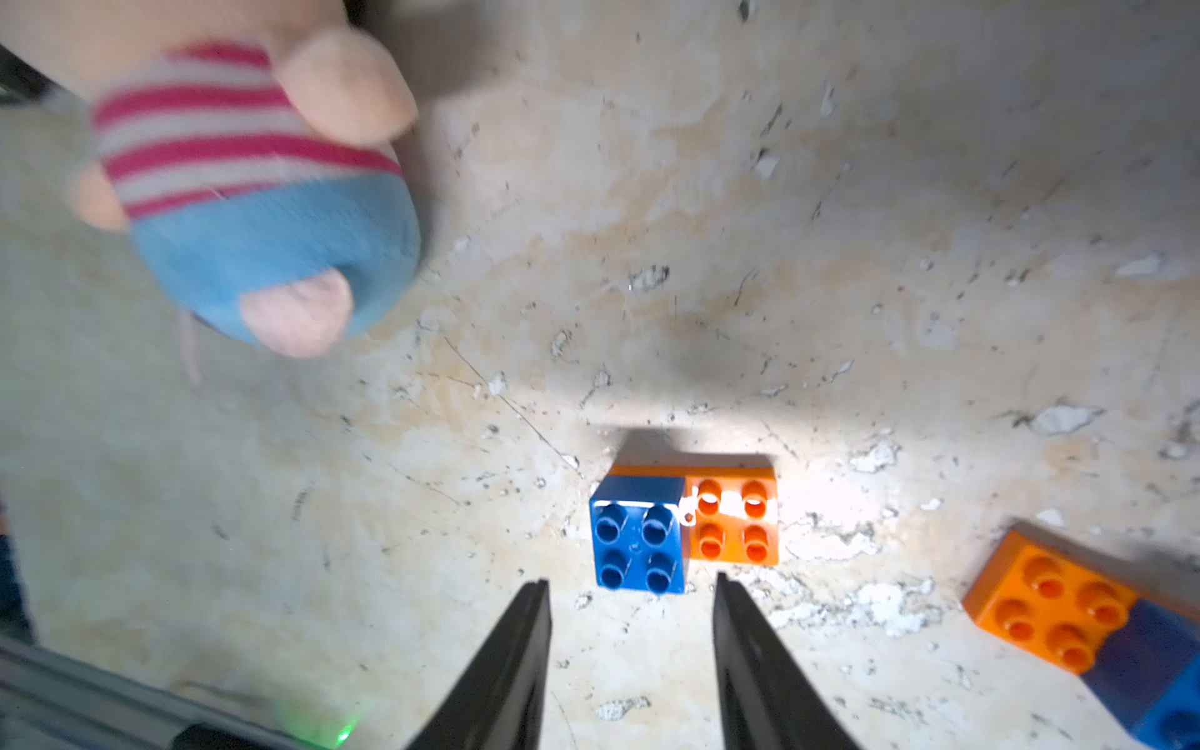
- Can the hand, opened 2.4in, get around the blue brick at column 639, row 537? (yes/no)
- Yes
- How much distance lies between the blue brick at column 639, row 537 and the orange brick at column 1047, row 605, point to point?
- 5in
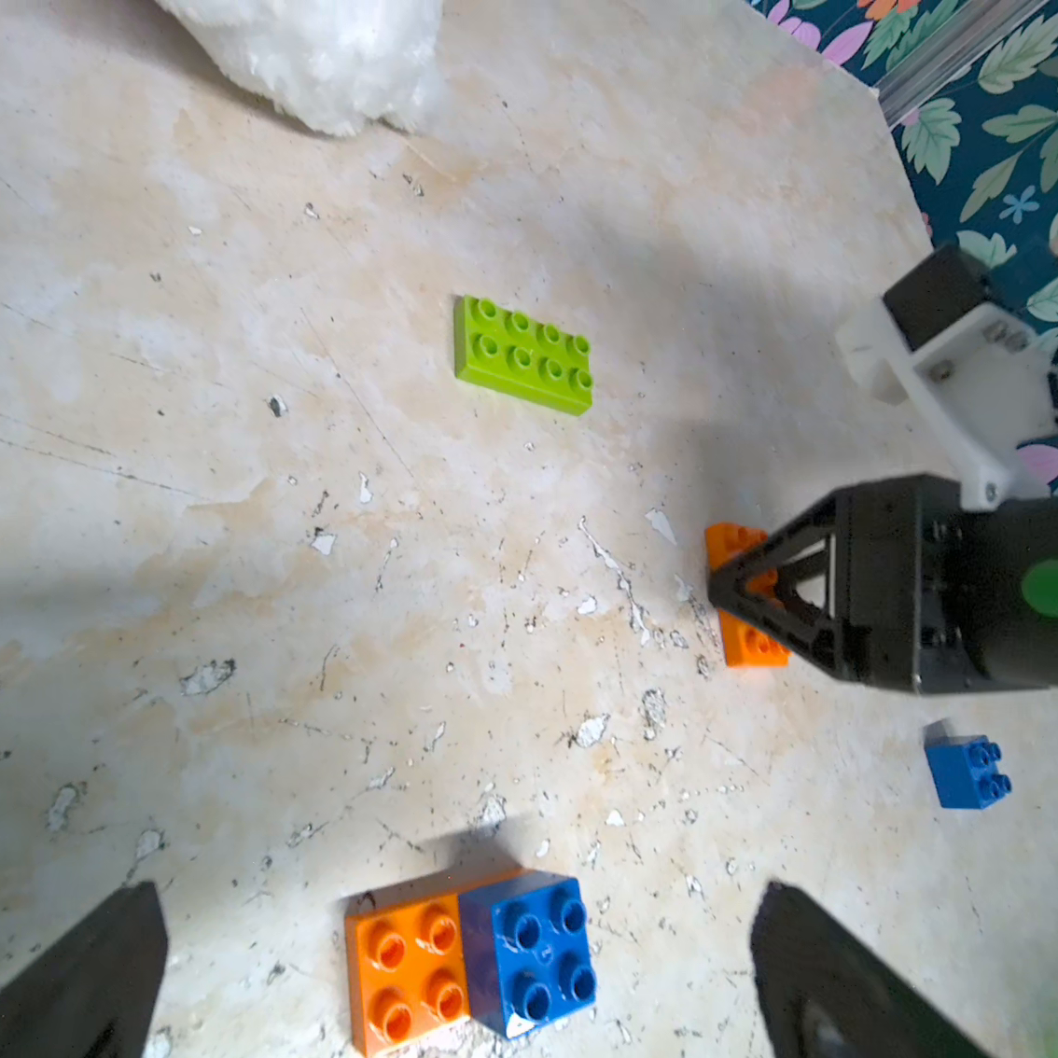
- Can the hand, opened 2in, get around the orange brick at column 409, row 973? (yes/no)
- Yes
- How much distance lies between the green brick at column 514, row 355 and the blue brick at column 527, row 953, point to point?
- 8in
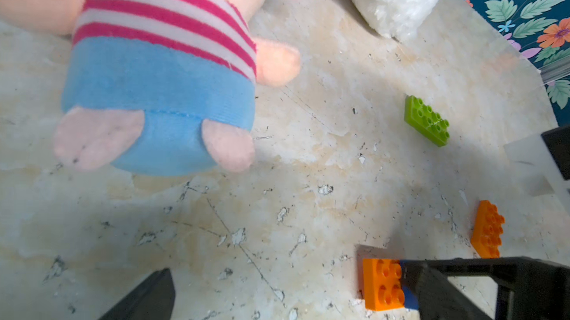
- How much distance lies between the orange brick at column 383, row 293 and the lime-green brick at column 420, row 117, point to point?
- 7in
